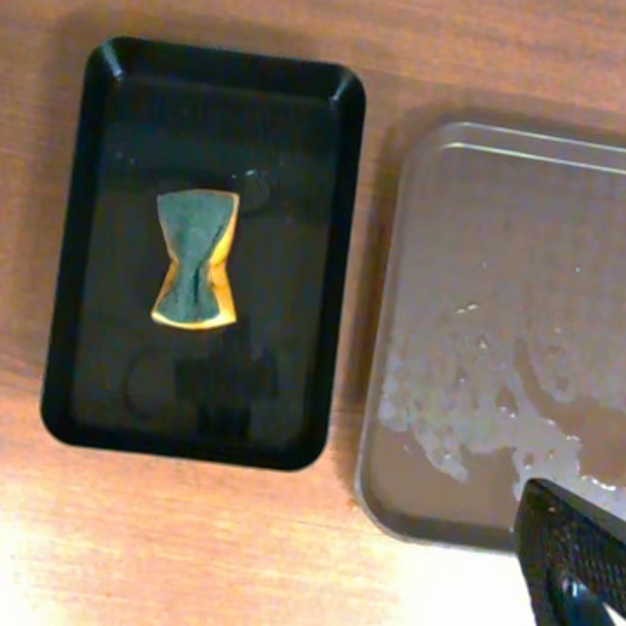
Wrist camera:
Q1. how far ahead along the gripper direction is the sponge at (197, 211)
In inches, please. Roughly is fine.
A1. 12 inches

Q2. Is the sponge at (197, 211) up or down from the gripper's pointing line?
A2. down

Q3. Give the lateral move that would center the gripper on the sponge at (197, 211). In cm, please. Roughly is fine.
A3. 3 centimetres left

